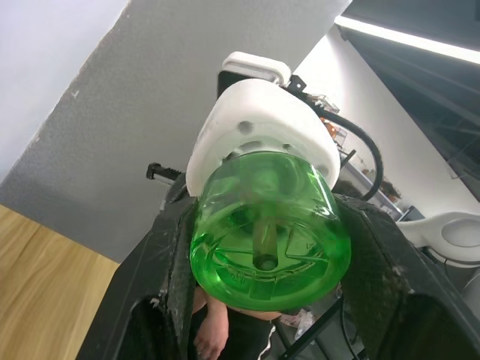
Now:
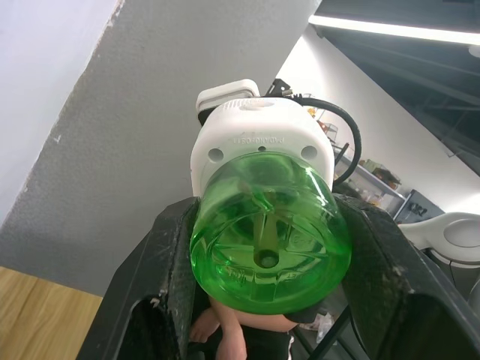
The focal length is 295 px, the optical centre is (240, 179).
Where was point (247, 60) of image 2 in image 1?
[273, 44]
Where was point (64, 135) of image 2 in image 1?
[81, 91]
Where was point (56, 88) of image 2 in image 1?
[82, 40]
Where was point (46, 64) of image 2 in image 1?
[77, 12]
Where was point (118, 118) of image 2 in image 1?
[138, 83]
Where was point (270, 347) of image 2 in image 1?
[251, 332]
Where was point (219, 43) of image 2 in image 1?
[248, 22]
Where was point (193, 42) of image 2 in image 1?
[223, 17]
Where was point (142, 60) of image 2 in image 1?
[170, 27]
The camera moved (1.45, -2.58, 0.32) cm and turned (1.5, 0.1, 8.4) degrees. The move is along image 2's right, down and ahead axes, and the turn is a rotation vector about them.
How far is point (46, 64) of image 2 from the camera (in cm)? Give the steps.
Match in image 1: (77, 12)
Lens distortion: small
Corrected for the turn = (77, 12) rotated by (-1.5, -0.1, -8.4) degrees = (57, 47)
Shift in y = 47 − 64 = -17 px
Pixels from centre = 47 − 179 = -132 px
Depth = (focal length × move down − pixels from centre × move ahead) / shift = (295 × (-2.58) − (-132) × 0.32) / (-17) = (-761.1 − (-42.24)) / (-17) = -718.86 / (-17) = 42.3 cm
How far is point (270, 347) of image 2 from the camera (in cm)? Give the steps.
Match in image 1: (251, 332)
Lens distortion: small
Corrected for the turn = (251, 332) rotated by (-1.5, -0.1, -8.4) degrees = (274, 339)
Shift in y = 339 − 347 = -8 px, too small to triangulate
Depth by eye ≈ 93.0 cm
